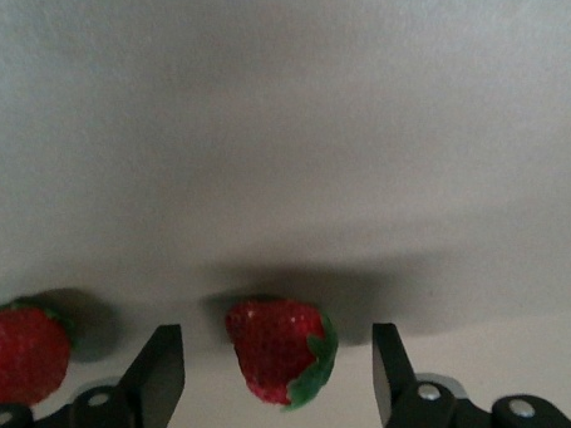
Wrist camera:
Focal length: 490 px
Looking through the camera, the strawberry at pixel [282, 337] is about 0.15 meters away.
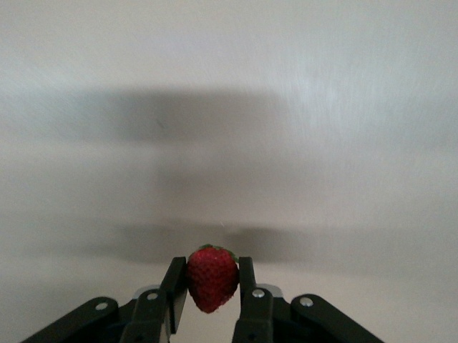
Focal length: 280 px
Looking through the camera, the strawberry is about 0.14 meters away.
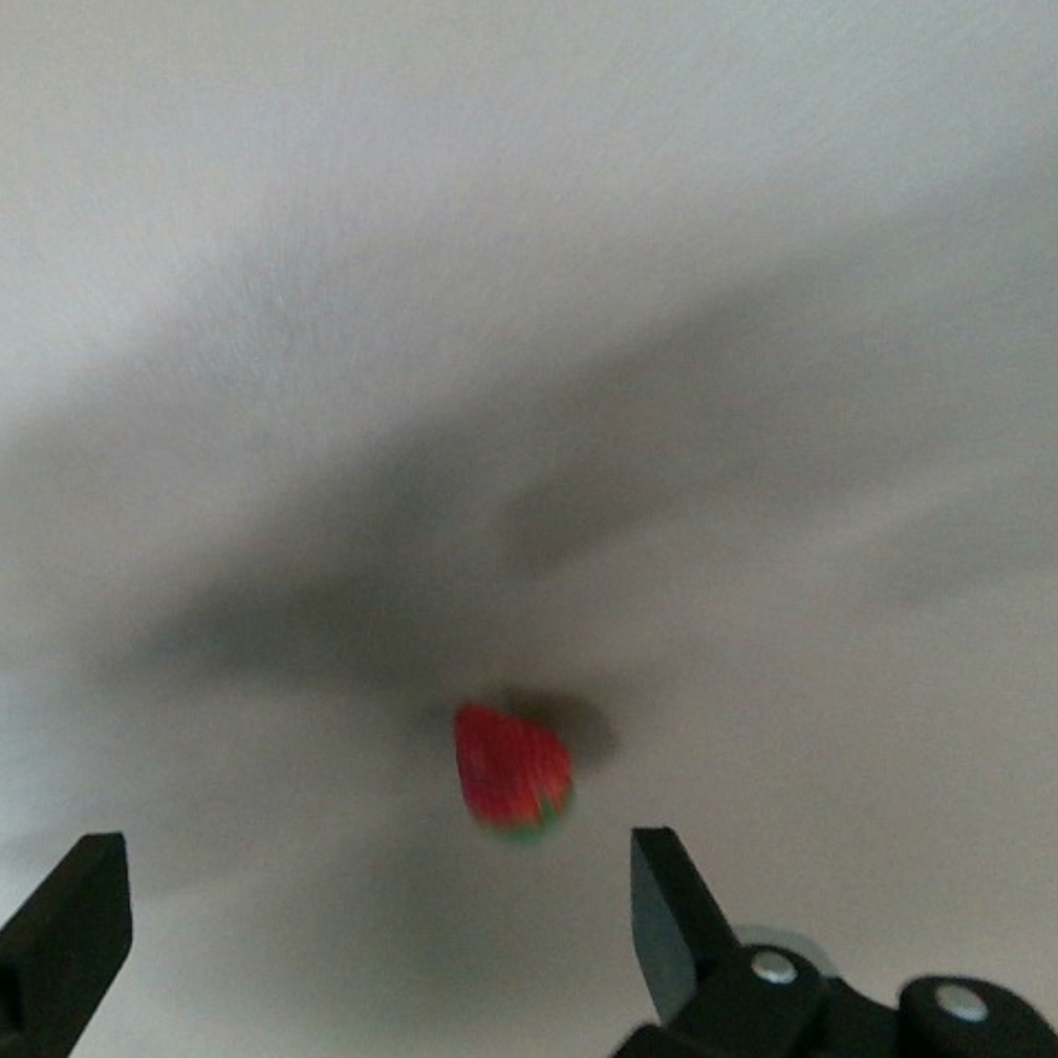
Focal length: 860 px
Looking through the camera, the strawberry is about 0.22 meters away.
